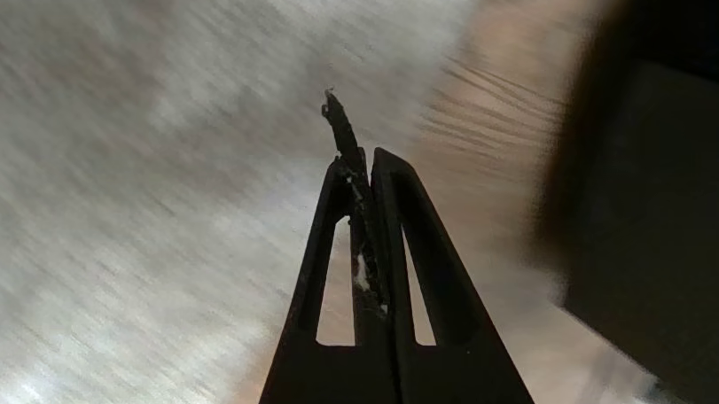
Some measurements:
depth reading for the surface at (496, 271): 14.6 inches
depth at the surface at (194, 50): 6.7 inches
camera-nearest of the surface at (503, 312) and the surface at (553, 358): the surface at (503, 312)
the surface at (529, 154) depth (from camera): 13.4 inches
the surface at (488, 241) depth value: 13.6 inches
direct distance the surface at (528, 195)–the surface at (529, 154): 1.1 inches
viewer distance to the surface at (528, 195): 14.0 inches
